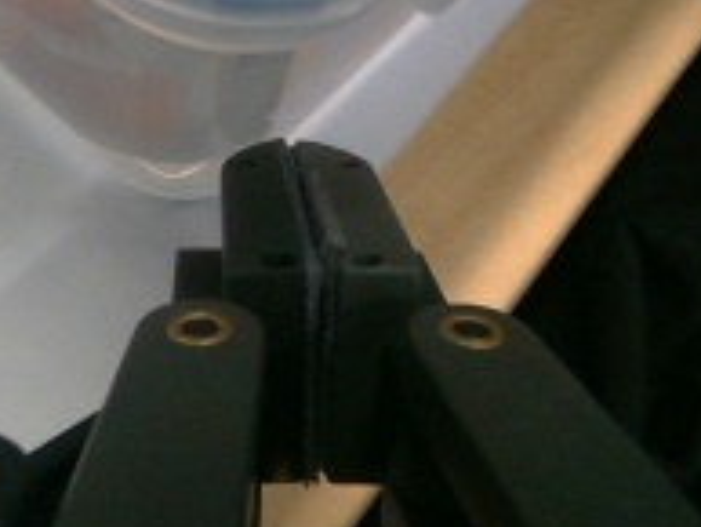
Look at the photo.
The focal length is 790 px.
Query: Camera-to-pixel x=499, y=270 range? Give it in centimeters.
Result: 15.0 cm
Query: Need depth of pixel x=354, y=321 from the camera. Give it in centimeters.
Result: 8.5 cm
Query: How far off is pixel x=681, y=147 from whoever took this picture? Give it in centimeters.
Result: 23.8 cm
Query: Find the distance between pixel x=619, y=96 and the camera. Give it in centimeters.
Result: 17.1 cm
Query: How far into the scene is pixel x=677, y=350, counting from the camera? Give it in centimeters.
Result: 22.4 cm
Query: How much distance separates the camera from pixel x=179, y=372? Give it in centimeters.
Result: 7.1 cm
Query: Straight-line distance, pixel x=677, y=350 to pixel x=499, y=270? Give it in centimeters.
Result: 9.7 cm
